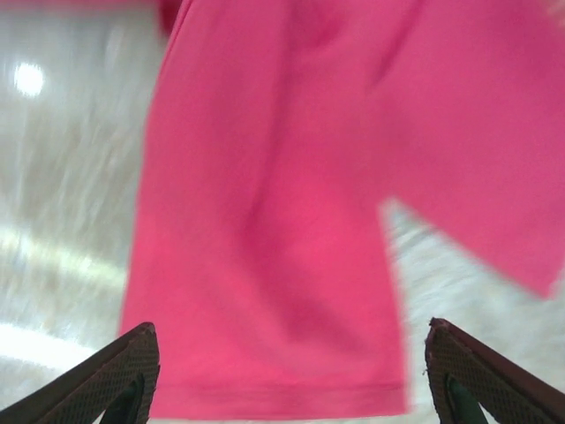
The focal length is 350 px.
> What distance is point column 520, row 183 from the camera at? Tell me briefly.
The camera is separated from point column 520, row 183 by 28.2 cm.
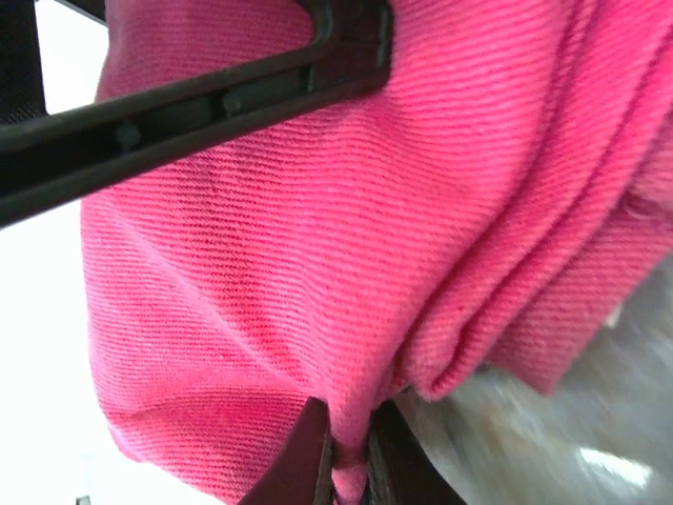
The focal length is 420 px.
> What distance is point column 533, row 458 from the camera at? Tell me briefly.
The camera is separated from point column 533, row 458 by 7.6 cm.
